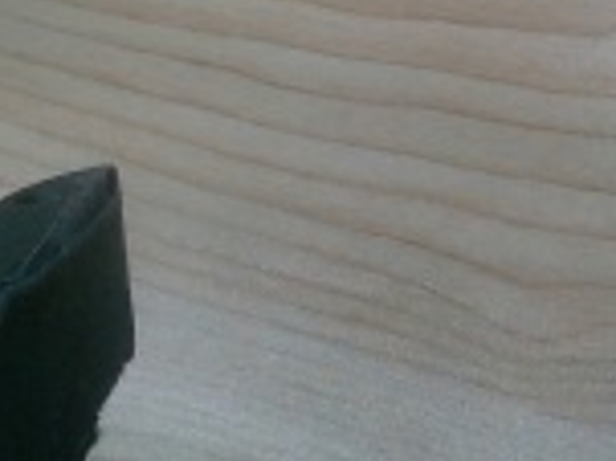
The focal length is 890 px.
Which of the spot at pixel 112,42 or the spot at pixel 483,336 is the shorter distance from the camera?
The spot at pixel 483,336
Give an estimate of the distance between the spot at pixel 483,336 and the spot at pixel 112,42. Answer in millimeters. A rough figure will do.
91 mm
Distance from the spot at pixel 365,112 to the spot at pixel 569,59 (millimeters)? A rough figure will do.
38 mm
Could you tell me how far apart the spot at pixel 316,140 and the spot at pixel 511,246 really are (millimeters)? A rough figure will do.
38 mm
